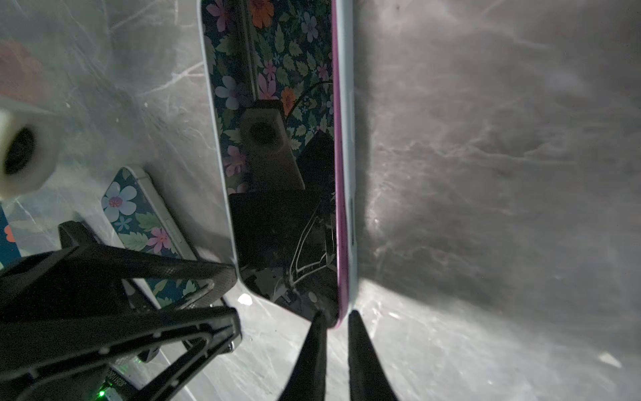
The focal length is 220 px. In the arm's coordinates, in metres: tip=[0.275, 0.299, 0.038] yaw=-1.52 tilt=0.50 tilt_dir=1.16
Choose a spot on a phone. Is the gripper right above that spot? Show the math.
Phone: at (277, 61)
Going straight down, the gripper lands at: (344, 302)
Gap right in the picture ≈ -0.037 m
Gap up in the picture ≈ 0.101 m
Picture right, in the arm's axes = (cos(yaw), sin(yaw)) = (cos(-1.52), sin(-1.52)) = (0.051, -0.999)
Picture up, in the arm's axes = (-sin(yaw), cos(yaw)) = (0.999, 0.051)
Move = gap right × picture right + gap up × picture up = -0.037 × (0.051, -0.999) + 0.101 × (0.999, 0.051) = (0.099, 0.042) m
New position = tip + move = (0.275, 0.299) + (0.099, 0.042) = (0.374, 0.341) m
Distance to move = √(0.099² + 0.042²) = 0.108 m
Lined up (within 0.02 m)? 0.108 ≥ 0.02, so no
